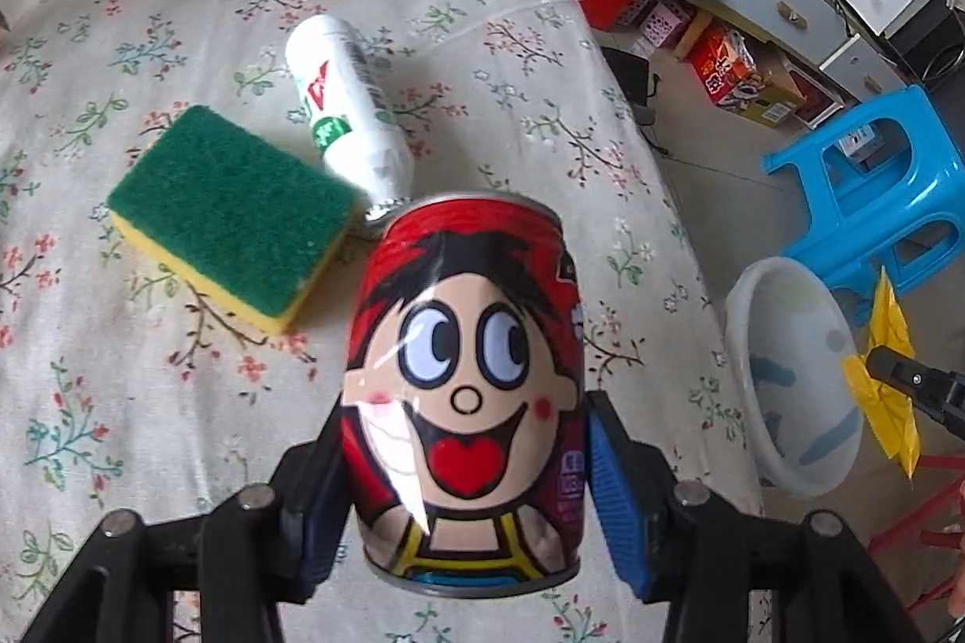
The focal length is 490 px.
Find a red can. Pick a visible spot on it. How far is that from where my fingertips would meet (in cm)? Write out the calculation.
Where the fingertips would meet: pixel (469, 408), depth ≈ 13.1 cm
Red can: pixel (464, 396), depth ≈ 8.7 cm
Ahead = object depth - fingertip depth = 8.7 - 13.1 = -4.4 cm
Right of the fingertips ≈ -0.1 cm
Down from the fingertips ≈ -1.4 cm
Distance = √(ahead² + right² + down²) = √((-4.4)² + (-0.1)² + (-1.4)²) = 4.6 cm
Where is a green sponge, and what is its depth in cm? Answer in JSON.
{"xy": [245, 221], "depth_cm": 15.9}
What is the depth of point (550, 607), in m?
0.17
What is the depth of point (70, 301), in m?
0.15
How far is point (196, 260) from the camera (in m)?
0.15
